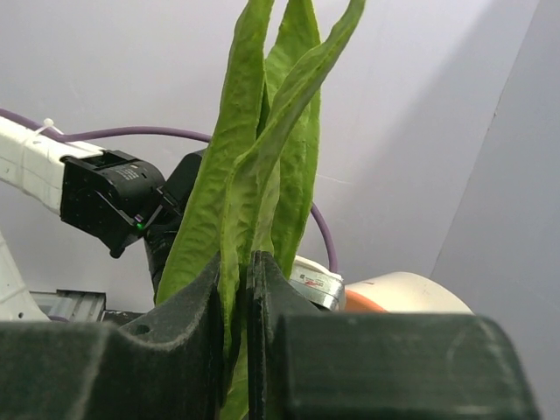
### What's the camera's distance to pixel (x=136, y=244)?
approx. 745 millimeters

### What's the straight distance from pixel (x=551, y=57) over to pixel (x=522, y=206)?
approx. 273 millimeters

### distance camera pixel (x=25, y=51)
approx. 588 millimeters

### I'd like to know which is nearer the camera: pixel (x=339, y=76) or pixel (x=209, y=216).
pixel (x=209, y=216)

